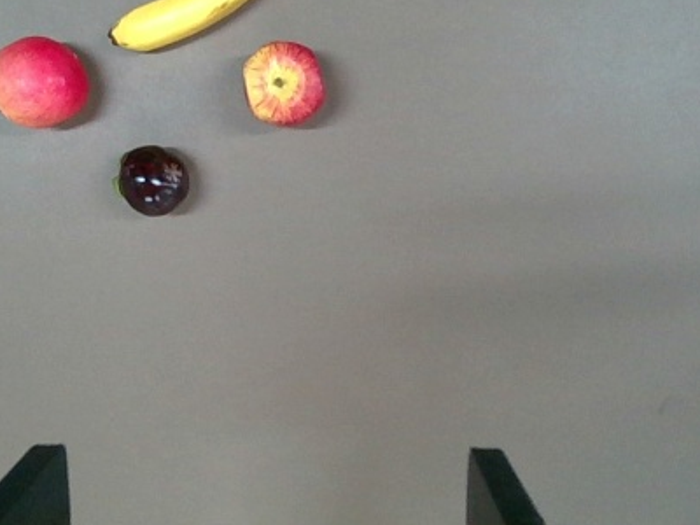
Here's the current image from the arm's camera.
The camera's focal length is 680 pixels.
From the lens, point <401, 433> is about 26.1 inches away.
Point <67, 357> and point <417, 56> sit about 16.9 inches from each other.
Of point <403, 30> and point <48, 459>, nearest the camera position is point <48, 459>.
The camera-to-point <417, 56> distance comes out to 23.6 inches.
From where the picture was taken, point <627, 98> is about 24.1 inches away.
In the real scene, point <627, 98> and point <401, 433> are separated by 14.6 inches, point to point.
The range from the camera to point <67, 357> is 25.0 inches.
